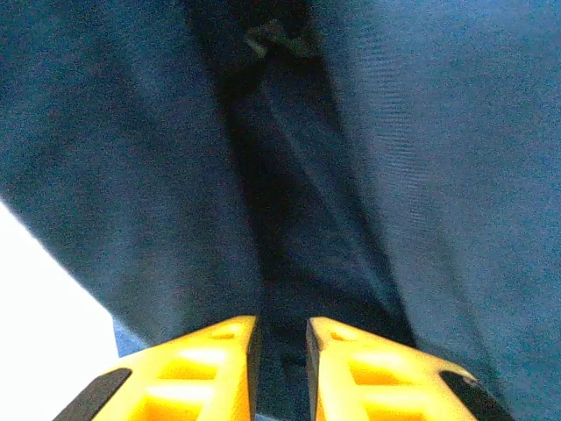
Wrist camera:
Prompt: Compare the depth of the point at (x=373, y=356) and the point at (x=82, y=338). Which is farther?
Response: the point at (x=82, y=338)

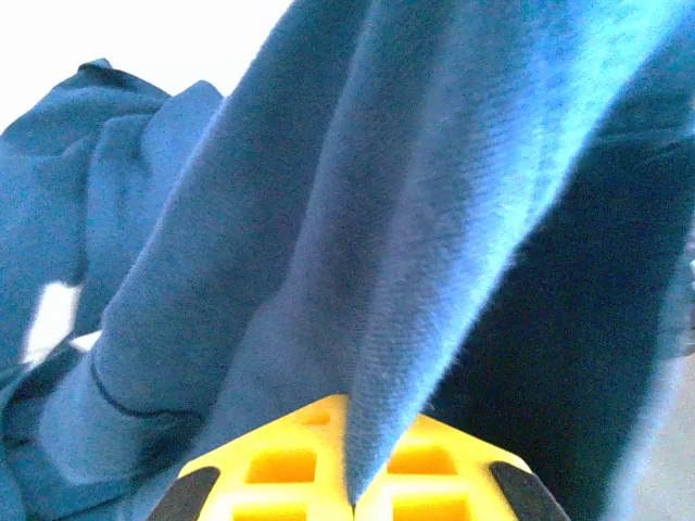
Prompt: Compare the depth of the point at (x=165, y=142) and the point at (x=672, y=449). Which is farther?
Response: the point at (x=672, y=449)

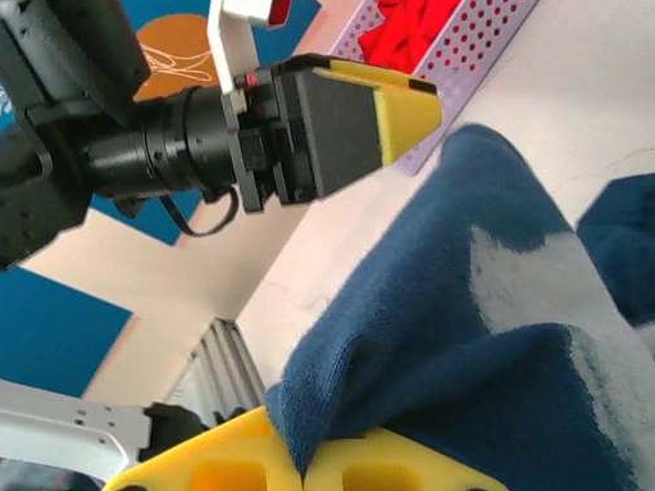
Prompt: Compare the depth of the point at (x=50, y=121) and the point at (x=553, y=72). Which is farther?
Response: the point at (x=553, y=72)

